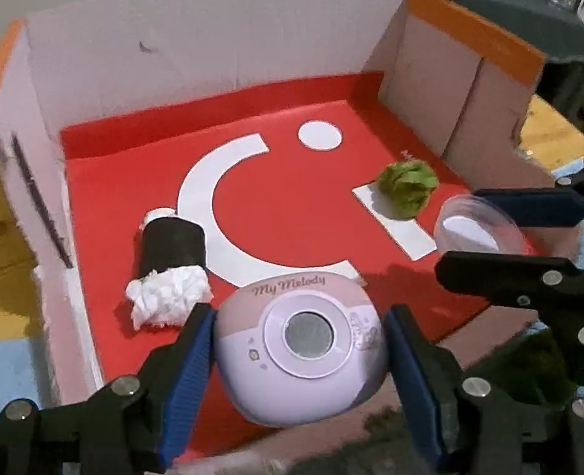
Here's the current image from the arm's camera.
Depth to the rounded pink toy at (303, 354), please.
=> 10.2 cm.
Depth to the white tuft at (170, 296), please.
=> 15.8 cm.
Depth to the open cardboard box at (199, 42), please.
=> 20.9 cm.
